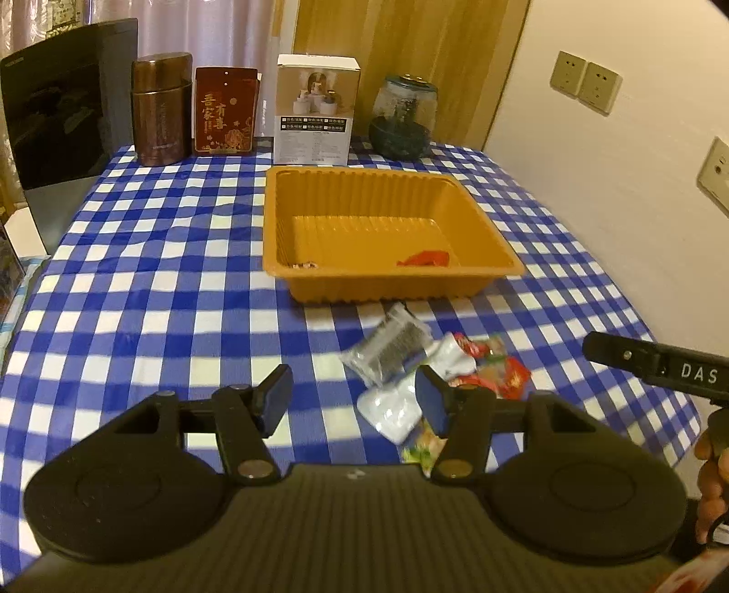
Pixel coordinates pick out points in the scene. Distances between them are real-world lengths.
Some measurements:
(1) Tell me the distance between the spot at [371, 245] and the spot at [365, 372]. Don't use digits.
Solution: eight inches
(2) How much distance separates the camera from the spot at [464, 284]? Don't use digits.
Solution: fourteen inches
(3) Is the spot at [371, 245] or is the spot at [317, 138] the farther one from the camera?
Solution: the spot at [317, 138]
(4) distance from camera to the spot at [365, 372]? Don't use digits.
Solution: eleven inches
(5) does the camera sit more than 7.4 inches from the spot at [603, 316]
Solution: yes
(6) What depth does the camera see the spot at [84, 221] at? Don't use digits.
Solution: fourteen inches
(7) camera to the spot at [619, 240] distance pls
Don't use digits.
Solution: eighteen inches
